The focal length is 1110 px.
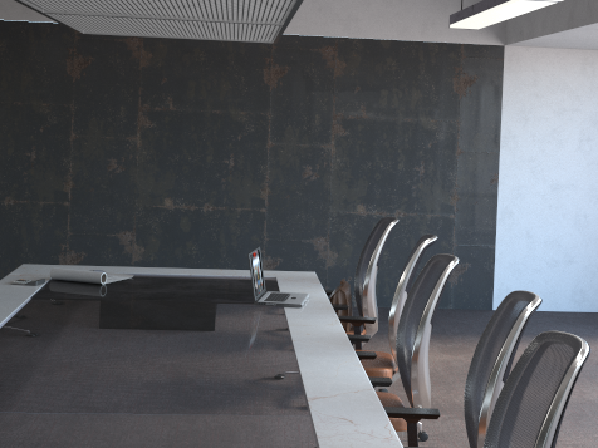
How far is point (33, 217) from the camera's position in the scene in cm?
1037

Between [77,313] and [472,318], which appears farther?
[472,318]

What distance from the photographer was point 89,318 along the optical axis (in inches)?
221

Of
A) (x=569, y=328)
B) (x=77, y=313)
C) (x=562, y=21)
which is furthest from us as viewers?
(x=569, y=328)

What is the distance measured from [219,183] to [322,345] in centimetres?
547

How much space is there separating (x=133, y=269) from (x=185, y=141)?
10.6 feet

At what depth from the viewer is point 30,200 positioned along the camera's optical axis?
10346mm

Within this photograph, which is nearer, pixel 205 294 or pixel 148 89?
pixel 205 294

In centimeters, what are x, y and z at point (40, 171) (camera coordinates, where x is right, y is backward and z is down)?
(-235, -1033, -49)

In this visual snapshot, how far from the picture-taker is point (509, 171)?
416 inches

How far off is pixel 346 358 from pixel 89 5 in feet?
7.63

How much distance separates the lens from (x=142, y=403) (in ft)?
13.3

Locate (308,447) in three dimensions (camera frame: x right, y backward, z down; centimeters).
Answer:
(3, -358, 70)

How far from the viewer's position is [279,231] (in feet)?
34.5

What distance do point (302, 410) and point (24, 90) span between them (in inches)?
275

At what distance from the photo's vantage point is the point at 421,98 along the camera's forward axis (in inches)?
412

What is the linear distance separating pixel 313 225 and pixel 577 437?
4.48 meters

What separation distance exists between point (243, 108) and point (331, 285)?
186cm

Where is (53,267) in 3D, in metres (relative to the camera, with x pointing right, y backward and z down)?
(-1.46, -6.79, 0.26)

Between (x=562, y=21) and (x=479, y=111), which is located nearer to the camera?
(x=562, y=21)

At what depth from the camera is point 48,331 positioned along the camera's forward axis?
5.25 m

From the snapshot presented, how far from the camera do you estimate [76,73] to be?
33.6 ft

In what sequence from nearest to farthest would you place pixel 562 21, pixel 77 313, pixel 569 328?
pixel 77 313 → pixel 562 21 → pixel 569 328
